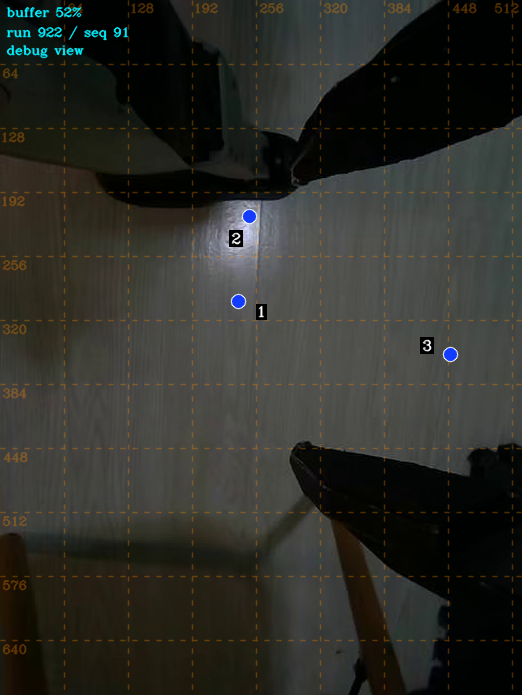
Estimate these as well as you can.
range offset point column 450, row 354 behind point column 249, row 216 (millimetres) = 84
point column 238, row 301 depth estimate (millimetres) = 507
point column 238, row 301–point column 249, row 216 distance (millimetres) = 95
